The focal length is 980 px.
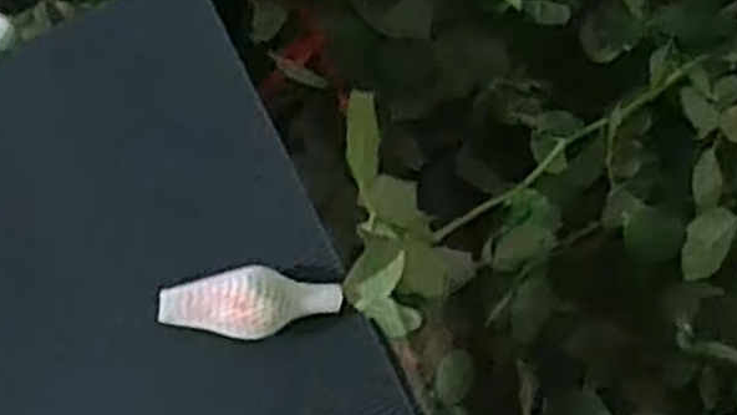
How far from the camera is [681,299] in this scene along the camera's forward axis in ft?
2.217

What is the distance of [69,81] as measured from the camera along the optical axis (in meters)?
0.515

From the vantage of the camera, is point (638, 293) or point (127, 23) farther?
point (638, 293)

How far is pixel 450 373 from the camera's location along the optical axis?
674 millimetres

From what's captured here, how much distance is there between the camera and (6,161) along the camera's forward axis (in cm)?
50.5

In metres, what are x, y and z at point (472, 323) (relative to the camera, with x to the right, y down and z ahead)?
(0.072, 0.080, 0.680)

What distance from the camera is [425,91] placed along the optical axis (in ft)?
2.139

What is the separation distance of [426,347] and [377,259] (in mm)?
219

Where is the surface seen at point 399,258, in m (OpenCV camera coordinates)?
(0.015, 0.025, 0.481)

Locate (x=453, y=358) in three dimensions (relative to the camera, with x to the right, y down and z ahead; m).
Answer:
(0.059, 0.104, 0.678)

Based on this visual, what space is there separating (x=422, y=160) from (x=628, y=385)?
0.208 metres

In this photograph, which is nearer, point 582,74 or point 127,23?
point 127,23

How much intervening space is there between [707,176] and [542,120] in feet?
0.481

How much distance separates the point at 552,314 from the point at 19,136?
373mm

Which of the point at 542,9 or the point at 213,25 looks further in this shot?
the point at 542,9

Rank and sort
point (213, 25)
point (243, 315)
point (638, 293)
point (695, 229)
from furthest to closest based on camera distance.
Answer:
point (638, 293) > point (695, 229) > point (213, 25) > point (243, 315)

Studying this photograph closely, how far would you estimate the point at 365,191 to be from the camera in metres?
0.484

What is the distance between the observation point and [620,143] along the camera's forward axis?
1.935 ft

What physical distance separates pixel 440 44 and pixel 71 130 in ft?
0.810

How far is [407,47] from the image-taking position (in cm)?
63.4

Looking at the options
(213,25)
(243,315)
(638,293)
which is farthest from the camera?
(638,293)

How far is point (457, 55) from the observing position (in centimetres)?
64.6

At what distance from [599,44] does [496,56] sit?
0.274 ft
